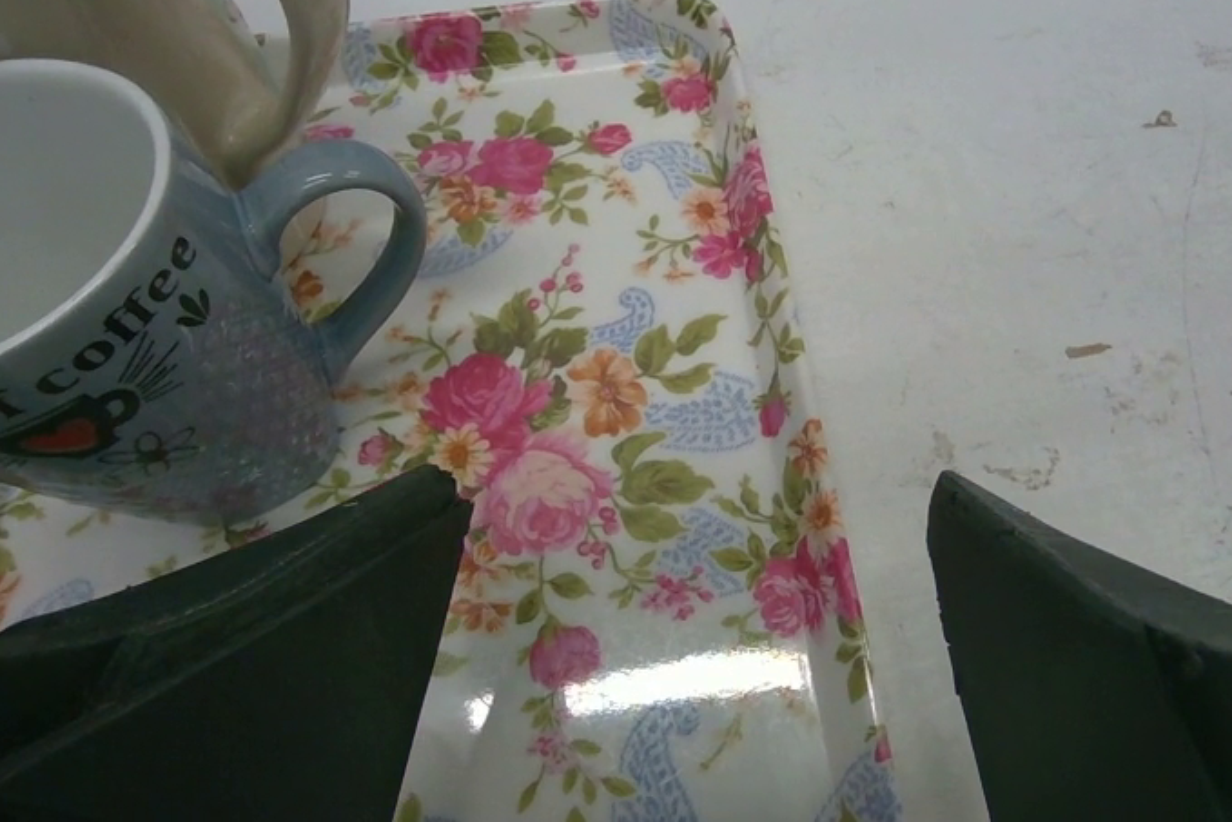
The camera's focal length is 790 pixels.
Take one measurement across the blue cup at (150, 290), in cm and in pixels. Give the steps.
True size: about 6.9 cm
Edge pixels: (92, 502), (190, 147)
Size in pixels = sqrt((190 - 92)^2 + (502 - 147)^2) = 368 px
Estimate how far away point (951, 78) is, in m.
0.257
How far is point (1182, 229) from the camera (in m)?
0.228
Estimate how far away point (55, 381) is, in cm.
11.7
